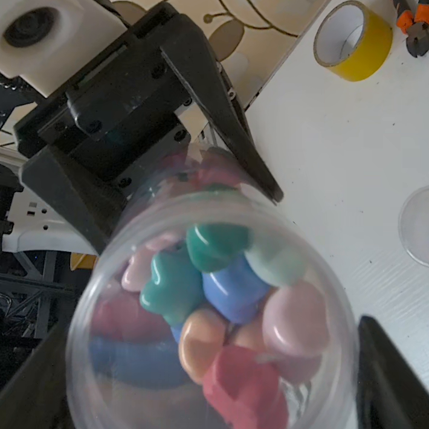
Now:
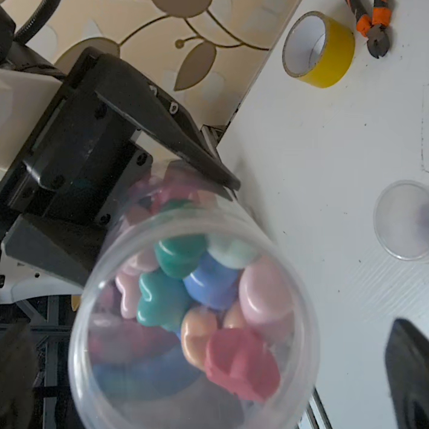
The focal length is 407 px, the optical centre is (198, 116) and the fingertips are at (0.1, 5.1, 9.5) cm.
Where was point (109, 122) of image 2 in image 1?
[162, 84]
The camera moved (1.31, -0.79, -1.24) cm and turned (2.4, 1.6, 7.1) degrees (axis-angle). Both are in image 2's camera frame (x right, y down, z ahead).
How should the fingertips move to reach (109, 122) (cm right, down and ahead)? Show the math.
Same point in image 1: (162, 84)
Lens distortion: small, but non-square pixels can throw off triangulation
Depth by eye ≈ 20.7 cm
Right of the camera = (x − centre x) × depth / focal length = (109 − 198) × 20.7 / 407 = -4.5 cm
Down from the camera = (y − centre y) × depth / focal length = (122 − 116) × 20.7 / 407 = 0.3 cm
From the fingertips = (right, down, depth) − fingertips = (-4.5, 0.3, 20.7) − (0.1, 5.1, 9.5) = (-4.6, -4.8, 11.2) cm
Would the fingertips close on that exact spot? no
